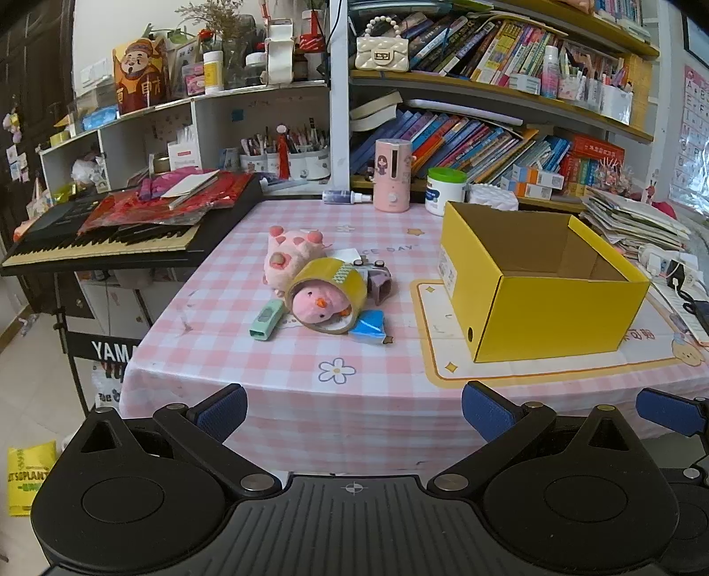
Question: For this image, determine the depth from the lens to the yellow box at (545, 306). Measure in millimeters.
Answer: ~318 mm

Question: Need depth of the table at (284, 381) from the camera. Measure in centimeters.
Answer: ~34.6 cm

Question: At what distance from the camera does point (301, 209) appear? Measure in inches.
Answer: ~29.8 in

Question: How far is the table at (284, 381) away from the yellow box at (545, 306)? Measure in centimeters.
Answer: ~29.6 cm

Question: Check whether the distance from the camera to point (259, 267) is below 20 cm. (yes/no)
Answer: No

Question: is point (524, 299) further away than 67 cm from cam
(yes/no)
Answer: No

